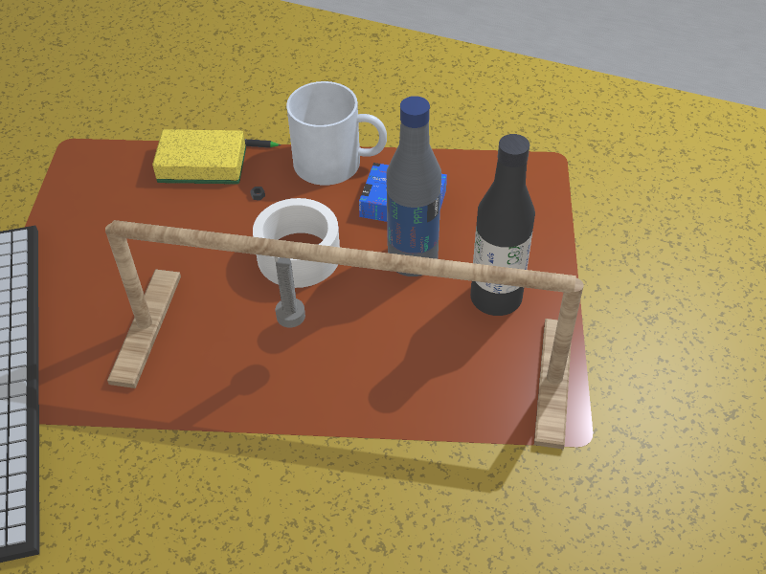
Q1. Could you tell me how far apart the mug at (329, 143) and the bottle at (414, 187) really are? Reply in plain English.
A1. approx 0.198m

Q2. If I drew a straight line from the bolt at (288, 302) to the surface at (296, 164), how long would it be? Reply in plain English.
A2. The distance is about 0.299m.

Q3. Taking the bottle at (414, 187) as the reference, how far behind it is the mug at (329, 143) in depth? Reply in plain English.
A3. 0.157m, approximately.

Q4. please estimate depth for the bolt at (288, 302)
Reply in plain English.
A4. 0.996m.

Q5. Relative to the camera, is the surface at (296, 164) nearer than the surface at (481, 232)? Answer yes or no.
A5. No

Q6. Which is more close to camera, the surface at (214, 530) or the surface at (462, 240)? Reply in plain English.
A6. The surface at (214, 530) is closer.

